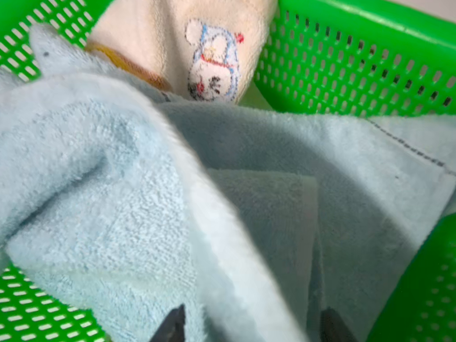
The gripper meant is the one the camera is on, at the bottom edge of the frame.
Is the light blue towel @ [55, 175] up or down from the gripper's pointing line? up
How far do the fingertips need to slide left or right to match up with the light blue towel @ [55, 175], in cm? 8.6 left
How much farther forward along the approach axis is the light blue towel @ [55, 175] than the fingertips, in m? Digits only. 0.049
